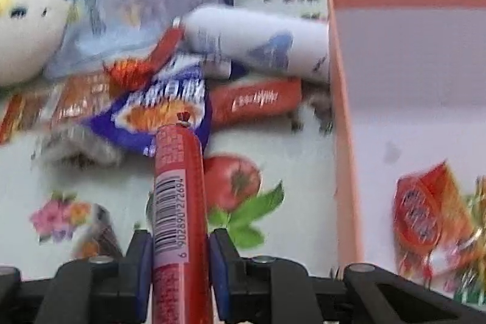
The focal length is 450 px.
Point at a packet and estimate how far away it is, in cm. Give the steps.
Location: (131, 122)
Endpoints: (86, 122), (209, 101)
Size in pixels = √((209 - 86)² + (122 - 101)²) = 125 px
True size ≈ 11.4 cm
Depth = focal length · true size / size in pixels = 450 · 11.4 / 125 = 41.0 cm
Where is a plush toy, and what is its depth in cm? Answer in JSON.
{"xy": [16, 34], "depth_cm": 49.3}
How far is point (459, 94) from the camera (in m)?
0.362
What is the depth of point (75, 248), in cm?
34.5
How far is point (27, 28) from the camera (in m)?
0.497
